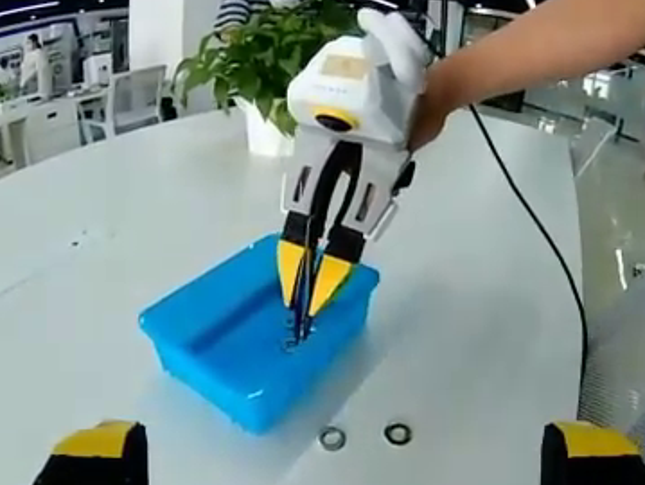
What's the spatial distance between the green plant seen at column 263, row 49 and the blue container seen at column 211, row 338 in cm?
53.7

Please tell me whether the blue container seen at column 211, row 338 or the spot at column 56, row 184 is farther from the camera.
spot at column 56, row 184

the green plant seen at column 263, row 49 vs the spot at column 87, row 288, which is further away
green plant seen at column 263, row 49

